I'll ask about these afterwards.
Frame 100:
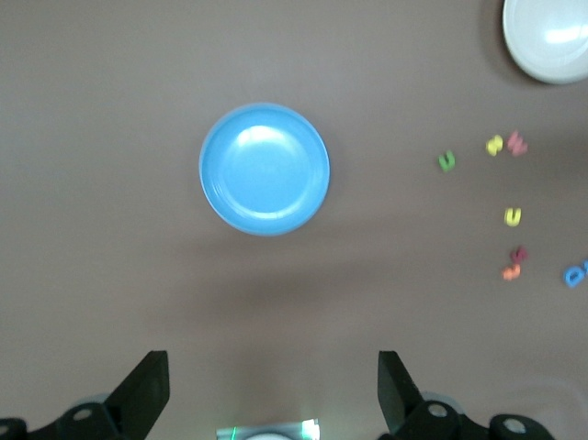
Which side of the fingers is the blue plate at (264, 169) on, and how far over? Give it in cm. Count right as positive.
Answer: -4.1
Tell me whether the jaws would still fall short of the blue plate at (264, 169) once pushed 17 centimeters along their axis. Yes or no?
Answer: yes
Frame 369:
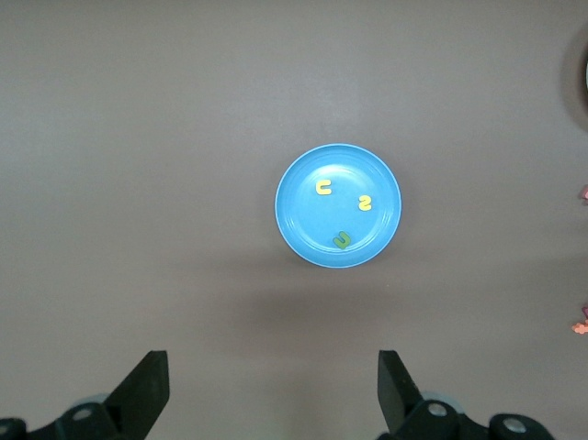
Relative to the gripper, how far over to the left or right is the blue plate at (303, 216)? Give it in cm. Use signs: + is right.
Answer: 2.1
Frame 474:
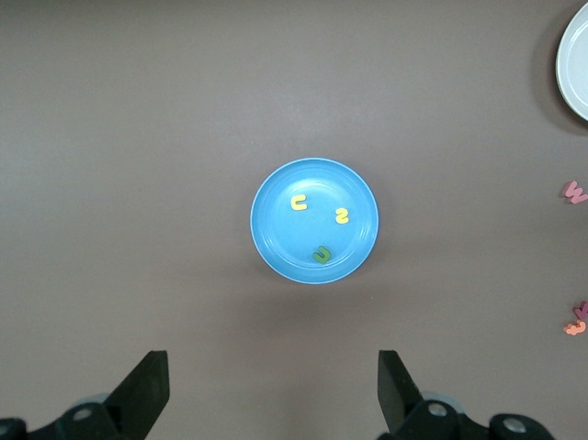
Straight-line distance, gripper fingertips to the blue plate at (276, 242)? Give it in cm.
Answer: 41.0
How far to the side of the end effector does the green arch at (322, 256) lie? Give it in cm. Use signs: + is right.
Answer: 5.0
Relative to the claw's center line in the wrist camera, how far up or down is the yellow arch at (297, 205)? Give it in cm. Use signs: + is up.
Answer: 5.7
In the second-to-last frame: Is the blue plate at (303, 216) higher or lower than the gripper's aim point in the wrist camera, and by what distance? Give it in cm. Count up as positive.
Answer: 3.9
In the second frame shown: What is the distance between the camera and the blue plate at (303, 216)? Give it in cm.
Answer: 58.4
